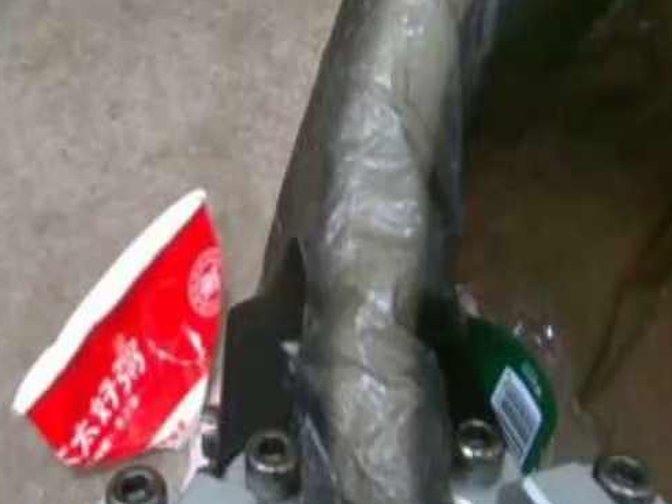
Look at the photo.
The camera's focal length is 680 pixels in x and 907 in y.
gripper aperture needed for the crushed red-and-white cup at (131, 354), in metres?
0.099 metres.
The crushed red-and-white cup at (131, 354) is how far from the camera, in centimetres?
45.3 centimetres.
